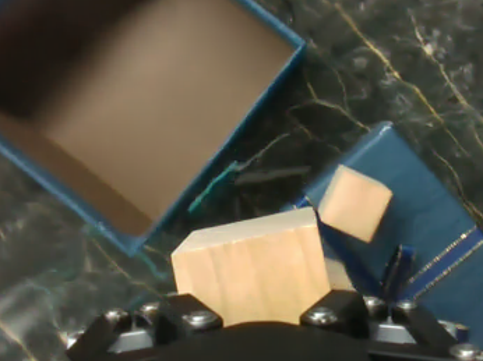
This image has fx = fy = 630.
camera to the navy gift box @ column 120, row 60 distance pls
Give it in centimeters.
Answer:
39.4 cm
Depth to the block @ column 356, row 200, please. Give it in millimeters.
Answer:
330 mm
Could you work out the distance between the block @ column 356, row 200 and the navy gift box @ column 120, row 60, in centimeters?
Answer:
17.3 cm
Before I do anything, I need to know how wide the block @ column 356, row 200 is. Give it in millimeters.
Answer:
32 mm
